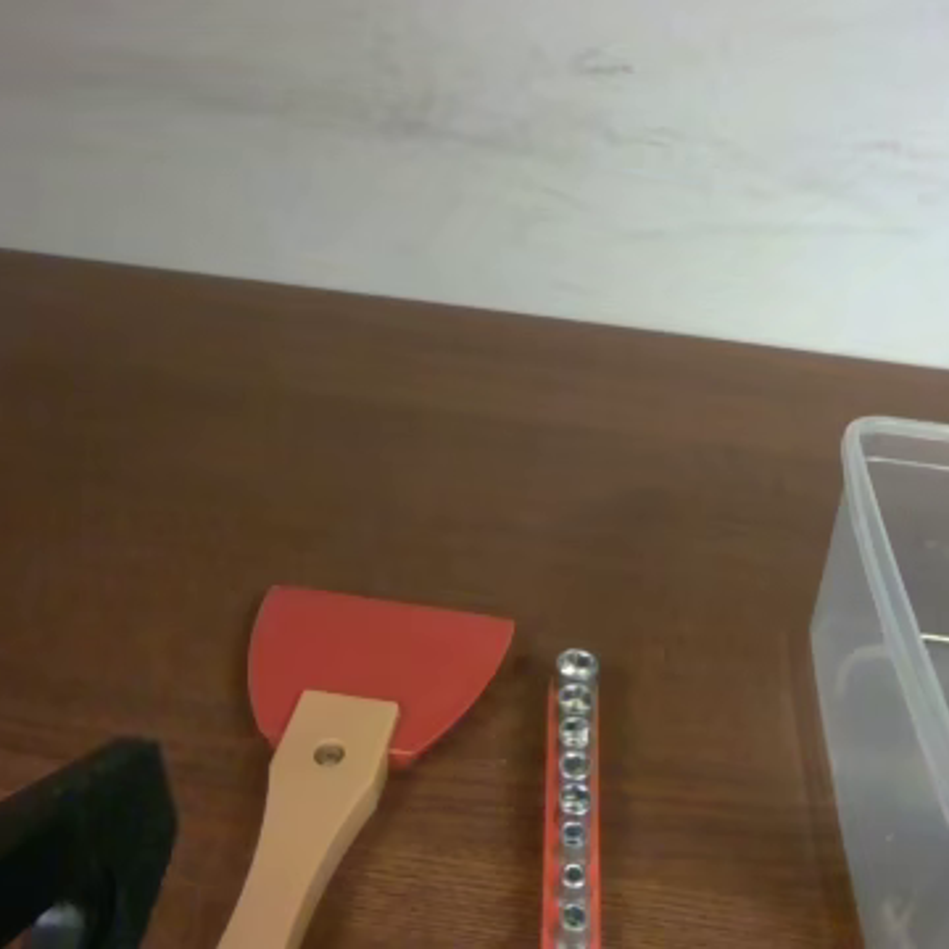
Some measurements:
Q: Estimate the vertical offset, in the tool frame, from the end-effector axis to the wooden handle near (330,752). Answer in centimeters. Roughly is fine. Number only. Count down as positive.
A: 13
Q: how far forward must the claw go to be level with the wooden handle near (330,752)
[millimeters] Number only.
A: 137
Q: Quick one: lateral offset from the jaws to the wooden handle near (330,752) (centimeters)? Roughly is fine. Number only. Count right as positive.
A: -8
